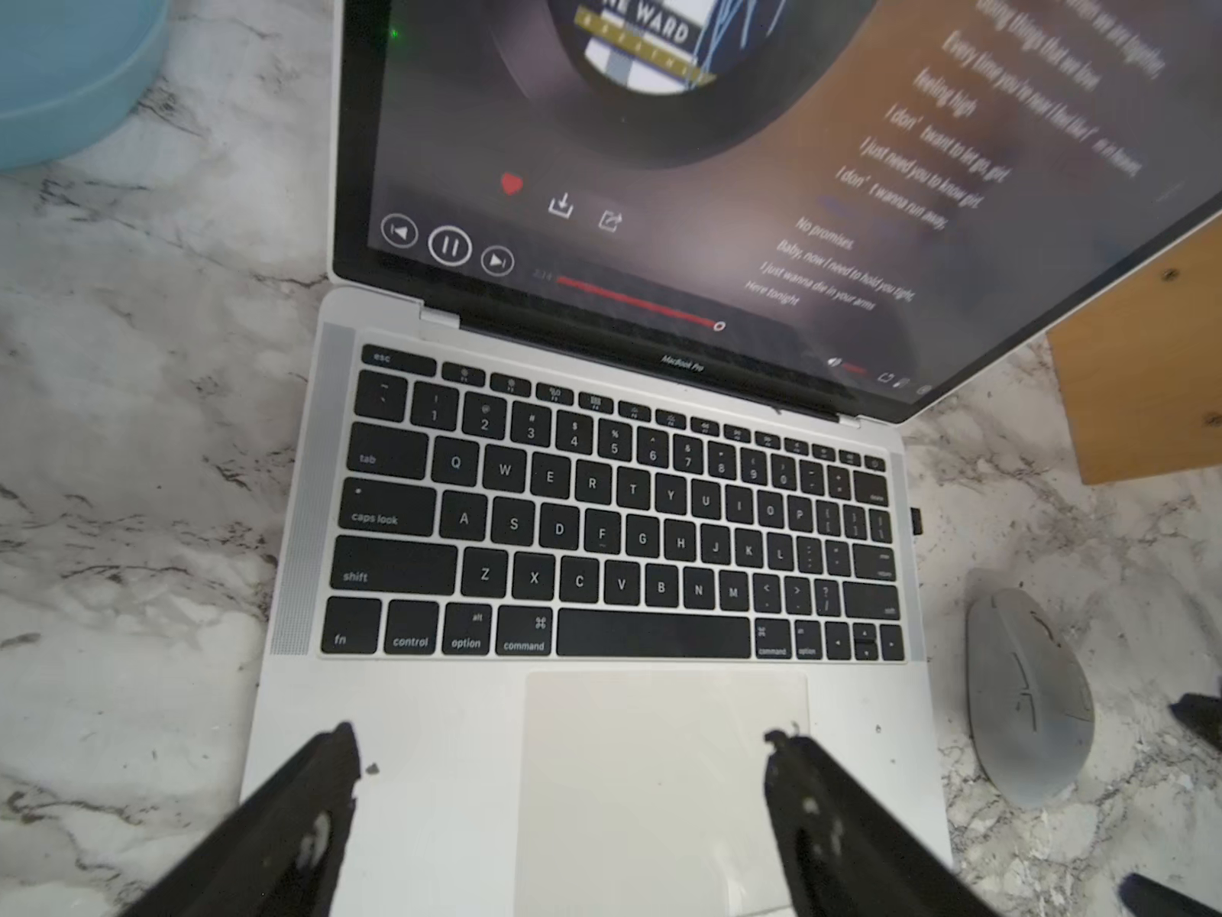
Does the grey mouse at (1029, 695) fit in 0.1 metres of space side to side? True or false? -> True.
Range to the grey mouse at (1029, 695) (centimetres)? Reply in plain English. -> Measured from the camera, the grey mouse at (1029, 695) is 27.8 centimetres away.
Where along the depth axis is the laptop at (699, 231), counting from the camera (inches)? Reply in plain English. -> The laptop at (699, 231) lies at roughly 7.1 inches from the camera.
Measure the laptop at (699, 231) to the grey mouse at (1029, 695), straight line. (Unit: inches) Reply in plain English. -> The segment joining the laptop at (699, 231) and the grey mouse at (1029, 695) has a length of 11.7 inches.
